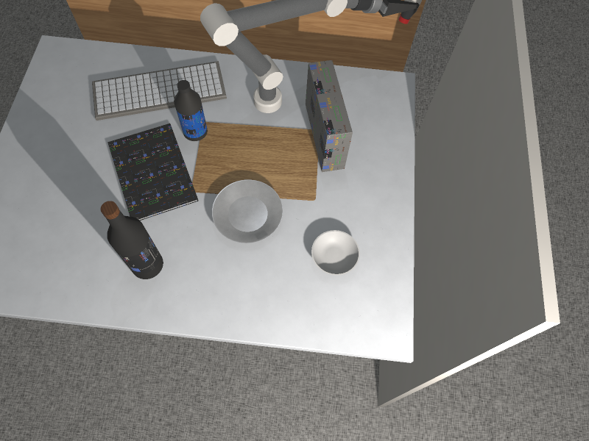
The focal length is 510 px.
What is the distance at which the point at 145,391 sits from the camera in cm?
194.9

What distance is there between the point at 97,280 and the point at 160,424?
949 millimetres

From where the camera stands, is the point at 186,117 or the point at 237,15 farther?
the point at 186,117

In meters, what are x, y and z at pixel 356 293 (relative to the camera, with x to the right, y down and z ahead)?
(0.146, 0.172, 1.191)

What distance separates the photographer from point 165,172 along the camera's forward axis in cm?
130.5

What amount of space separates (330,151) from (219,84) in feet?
1.34

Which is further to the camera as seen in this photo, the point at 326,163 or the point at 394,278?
the point at 326,163

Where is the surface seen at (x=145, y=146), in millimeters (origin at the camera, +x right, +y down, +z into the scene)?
(-393, -195, 1336)

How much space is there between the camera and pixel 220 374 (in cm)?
198.3

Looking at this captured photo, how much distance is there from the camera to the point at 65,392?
1940 mm

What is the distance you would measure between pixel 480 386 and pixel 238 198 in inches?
52.37

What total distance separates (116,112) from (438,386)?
5.044ft

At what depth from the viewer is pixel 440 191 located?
4.498ft

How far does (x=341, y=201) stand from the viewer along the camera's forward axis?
4.242 ft

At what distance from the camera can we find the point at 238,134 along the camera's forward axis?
1.37 metres

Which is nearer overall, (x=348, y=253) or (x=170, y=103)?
(x=348, y=253)

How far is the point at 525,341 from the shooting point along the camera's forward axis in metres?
2.07
